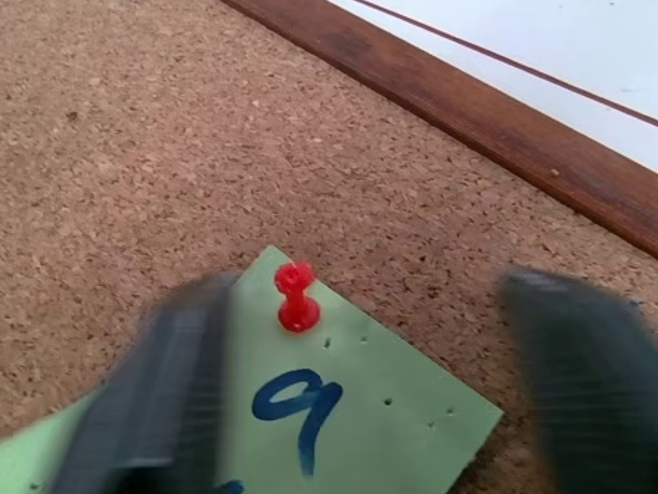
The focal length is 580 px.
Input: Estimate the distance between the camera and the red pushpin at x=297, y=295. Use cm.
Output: 9.8 centimetres
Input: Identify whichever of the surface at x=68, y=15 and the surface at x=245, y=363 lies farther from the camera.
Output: the surface at x=68, y=15
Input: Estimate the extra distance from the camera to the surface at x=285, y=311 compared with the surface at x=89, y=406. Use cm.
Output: 3.0 centimetres
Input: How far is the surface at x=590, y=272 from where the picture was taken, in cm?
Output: 11.2 centimetres
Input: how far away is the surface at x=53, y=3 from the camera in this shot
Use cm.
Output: 16.9 centimetres
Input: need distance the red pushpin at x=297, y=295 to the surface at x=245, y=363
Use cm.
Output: 1.5 centimetres
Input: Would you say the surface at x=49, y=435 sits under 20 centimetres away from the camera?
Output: yes
